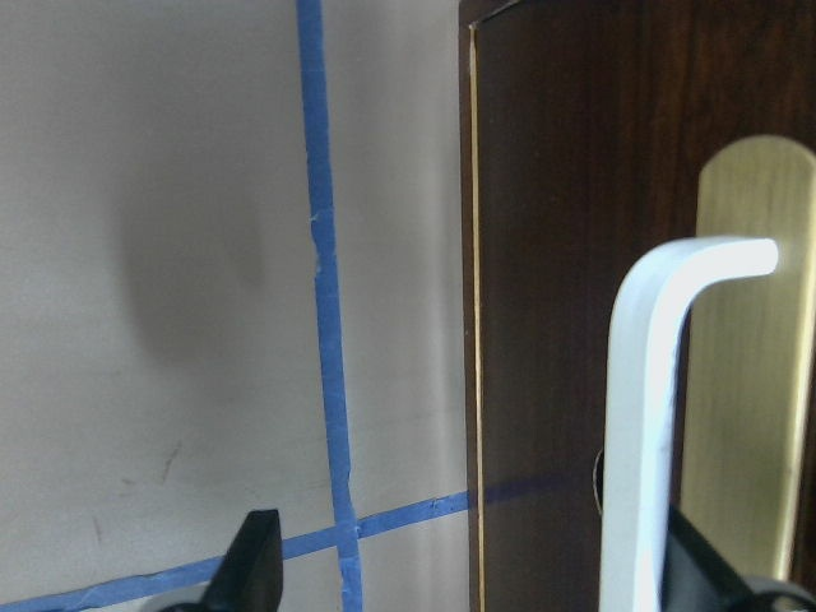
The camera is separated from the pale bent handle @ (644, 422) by 5 inches.
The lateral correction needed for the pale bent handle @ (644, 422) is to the right.
